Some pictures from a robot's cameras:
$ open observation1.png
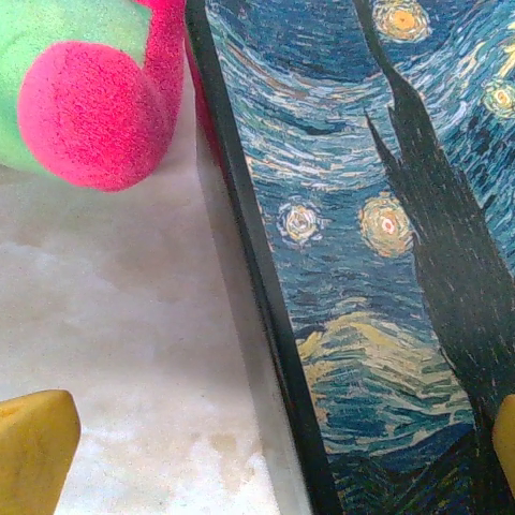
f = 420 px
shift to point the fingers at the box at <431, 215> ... 3.5 cm to the right / 3.7 cm up
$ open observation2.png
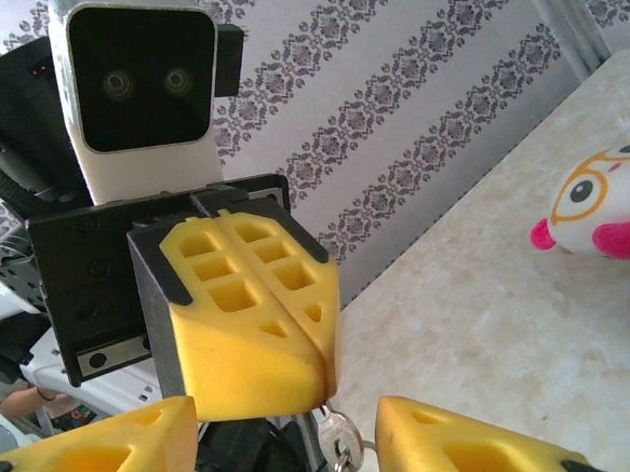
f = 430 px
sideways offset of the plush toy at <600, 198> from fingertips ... 28.4 cm to the right
